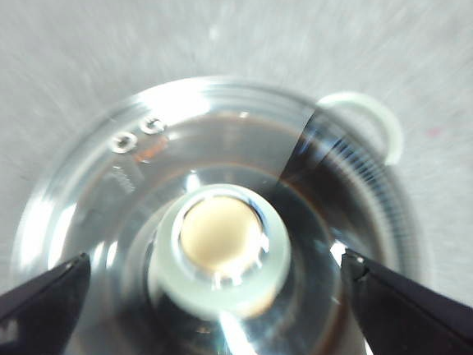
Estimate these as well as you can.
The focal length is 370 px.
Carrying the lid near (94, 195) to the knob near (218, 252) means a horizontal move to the right in the frame.
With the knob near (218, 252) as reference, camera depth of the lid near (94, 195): farther.
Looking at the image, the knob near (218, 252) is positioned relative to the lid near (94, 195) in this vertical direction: down.
